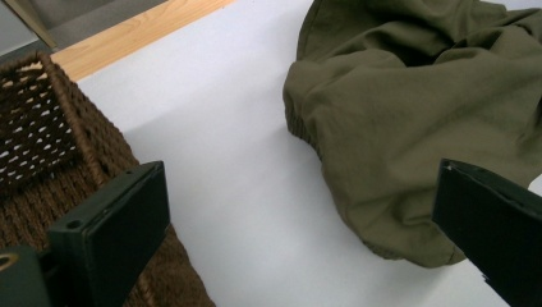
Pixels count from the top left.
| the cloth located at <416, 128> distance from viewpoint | 0.17 m |
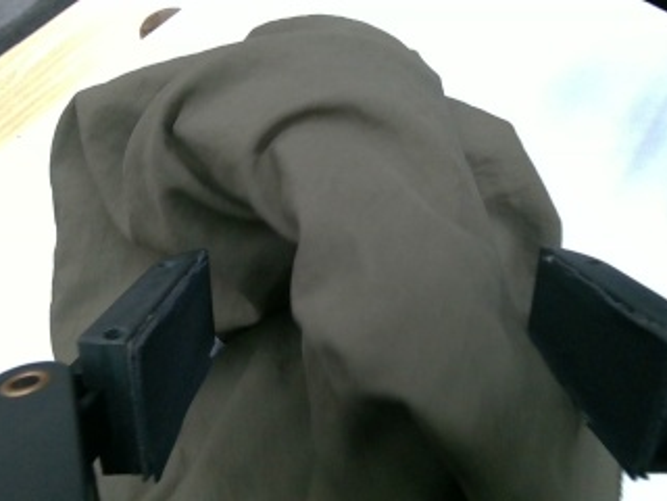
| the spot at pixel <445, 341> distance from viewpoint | 0.09 m |
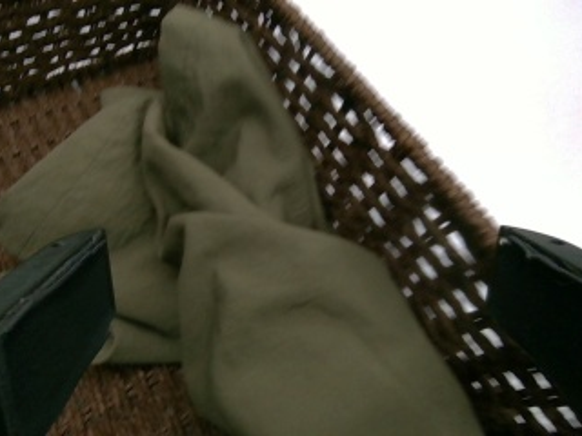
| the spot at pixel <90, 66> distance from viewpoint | 0.26 m |
